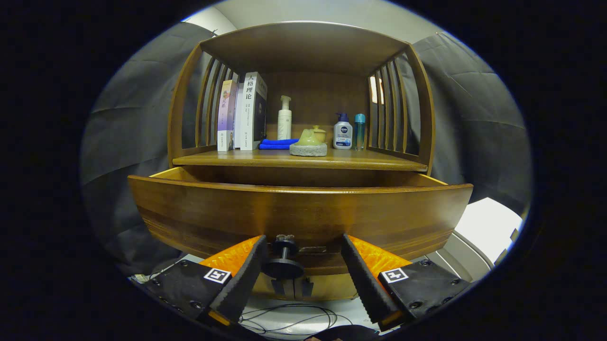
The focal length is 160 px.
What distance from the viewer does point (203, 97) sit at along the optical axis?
0.29 m

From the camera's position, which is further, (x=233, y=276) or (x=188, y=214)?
(x=188, y=214)

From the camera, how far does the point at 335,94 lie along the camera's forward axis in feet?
1.68

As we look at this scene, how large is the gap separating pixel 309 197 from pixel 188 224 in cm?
14.2

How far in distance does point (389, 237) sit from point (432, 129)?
9.75 inches

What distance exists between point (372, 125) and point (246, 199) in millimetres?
534

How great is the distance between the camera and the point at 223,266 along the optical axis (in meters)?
0.08

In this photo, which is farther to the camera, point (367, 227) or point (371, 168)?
point (371, 168)

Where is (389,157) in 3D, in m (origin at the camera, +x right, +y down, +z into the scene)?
(0.198, -0.054, 0.341)

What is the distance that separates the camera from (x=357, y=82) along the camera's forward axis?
49.3cm

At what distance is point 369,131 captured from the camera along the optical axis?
0.53 metres

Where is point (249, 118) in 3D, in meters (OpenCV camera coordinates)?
(-0.151, -0.173, 0.359)

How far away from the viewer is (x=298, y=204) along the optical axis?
123 millimetres

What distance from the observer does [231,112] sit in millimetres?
357

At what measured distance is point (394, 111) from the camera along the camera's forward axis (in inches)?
13.52

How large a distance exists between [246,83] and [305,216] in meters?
0.42

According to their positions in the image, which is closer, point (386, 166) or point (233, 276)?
point (233, 276)

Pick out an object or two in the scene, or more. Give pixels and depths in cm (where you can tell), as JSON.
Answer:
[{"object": "folded blue cloth", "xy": [277, 142], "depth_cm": 40.5}, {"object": "wooden cabinet", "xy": [303, 47]}, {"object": "small dark knob", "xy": [283, 258]}, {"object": "countertop", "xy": [379, 161], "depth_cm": 26.4}, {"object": "slim teal bottle", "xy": [360, 130], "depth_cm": 46.9}, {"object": "drawer", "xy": [298, 208], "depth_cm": 12.5}]
